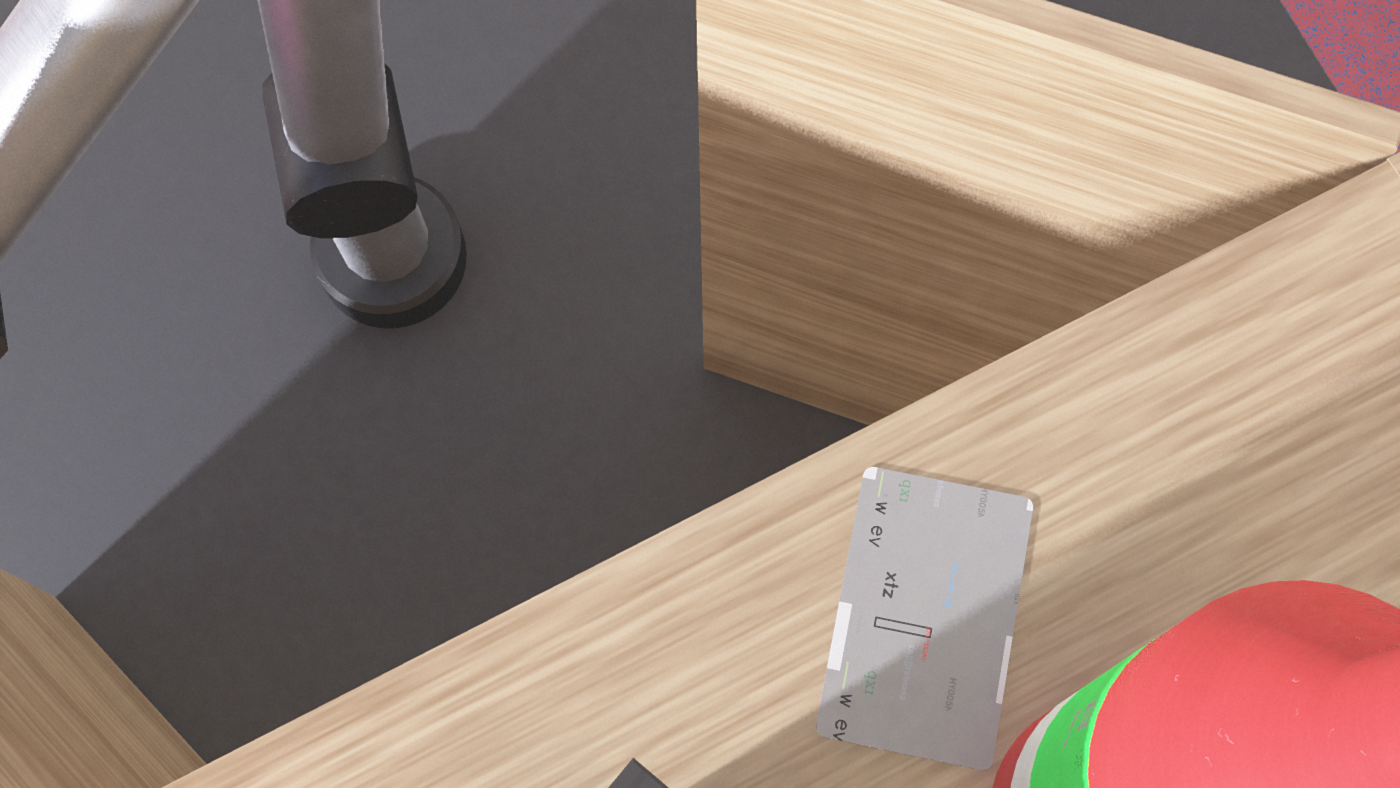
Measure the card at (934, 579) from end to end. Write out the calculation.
Actual size ≈ 8.5 cm
Edge pixels: (902, 753), (953, 483)
Apparent size = √((953 - 902)² + (753 - 483)²) = 275 px
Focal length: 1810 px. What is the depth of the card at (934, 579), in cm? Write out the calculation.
Depth = focal length × actual size / apparent size = 1810 × 8.5 / 275 = 55.9 cm
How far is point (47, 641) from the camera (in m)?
0.935
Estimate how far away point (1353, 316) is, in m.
0.584
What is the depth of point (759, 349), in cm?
104.1
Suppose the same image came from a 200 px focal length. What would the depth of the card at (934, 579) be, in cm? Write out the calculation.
Depth = focal length × actual size / apparent size = 200 × 8.5 / 275 = 6.2 cm
